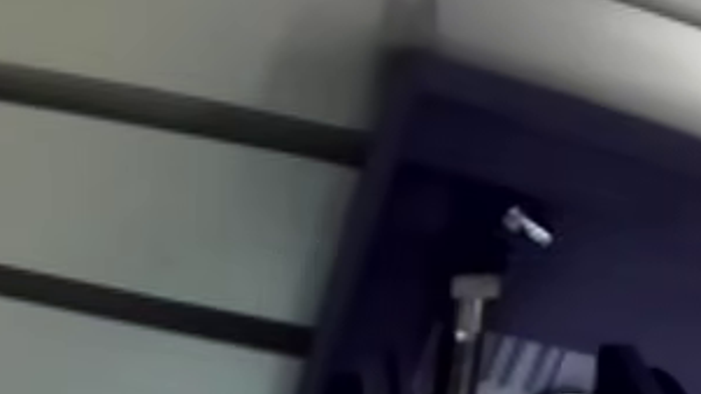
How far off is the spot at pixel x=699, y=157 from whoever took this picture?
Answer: 17.4 cm
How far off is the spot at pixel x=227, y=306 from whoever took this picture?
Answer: 20.6 cm
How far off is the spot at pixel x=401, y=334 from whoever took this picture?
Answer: 20.0 cm
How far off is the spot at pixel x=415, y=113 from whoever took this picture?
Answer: 15.7 cm
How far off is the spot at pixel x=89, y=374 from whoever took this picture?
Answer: 21.4 cm
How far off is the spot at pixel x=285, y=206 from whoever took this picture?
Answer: 19.7 cm
